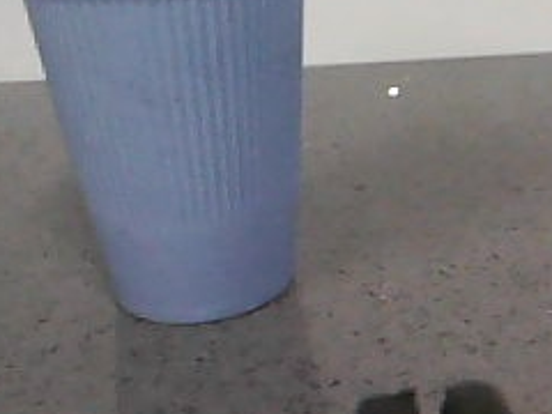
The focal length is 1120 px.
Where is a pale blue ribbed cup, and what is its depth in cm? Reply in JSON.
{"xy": [164, 24], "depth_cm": 29.0}
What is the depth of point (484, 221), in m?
0.399
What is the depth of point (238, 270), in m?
0.332
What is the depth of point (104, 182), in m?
0.317
